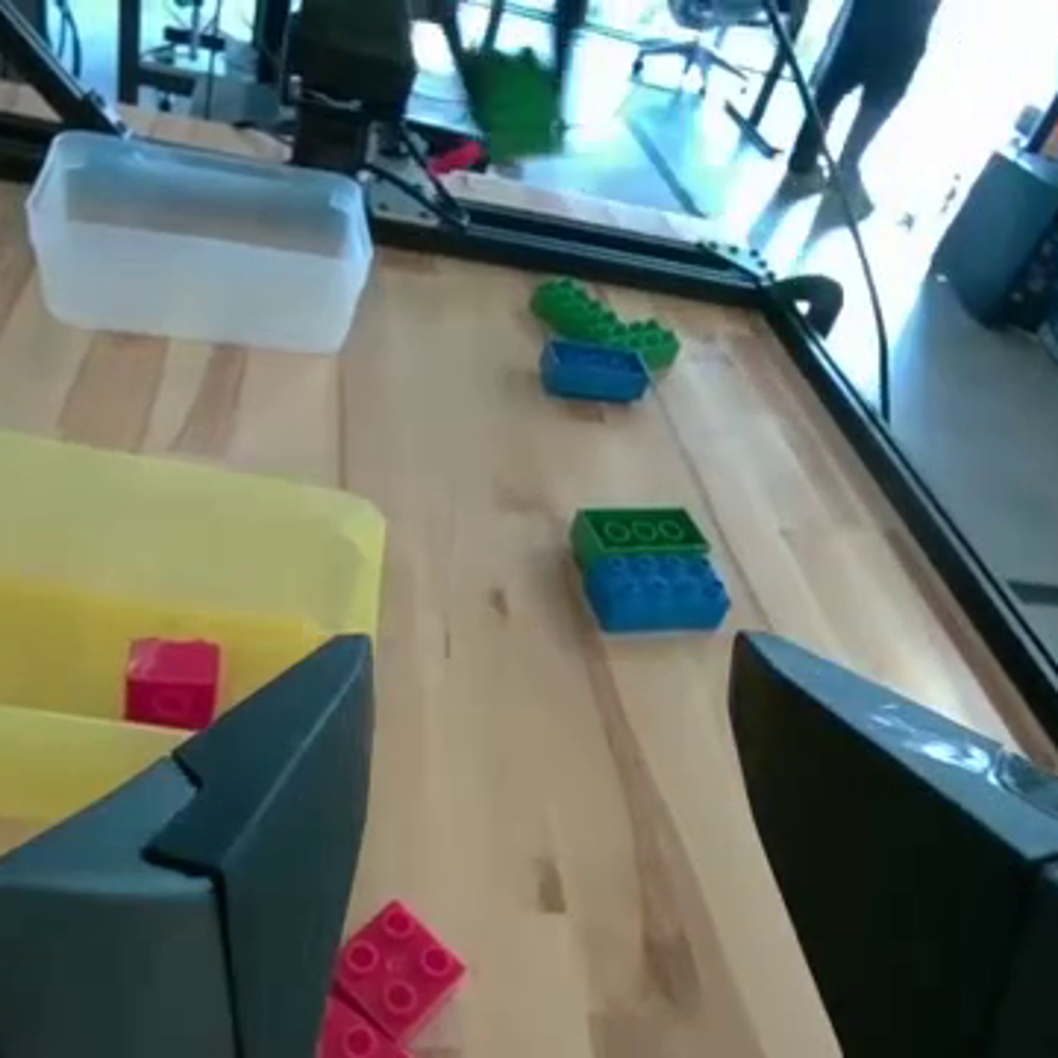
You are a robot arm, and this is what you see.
The breadth of the blue block at (656,592) is about 3.5 cm.
Taking its longest dimension, the blue block at (656,592) measures about 6.6 cm.
Of the green two-by-four brick at (624,530) and the yellow tray at (4,553), the more remote from the camera is the green two-by-four brick.
The z-distance from the camera to the red block at (174,665) is 33.8 cm.
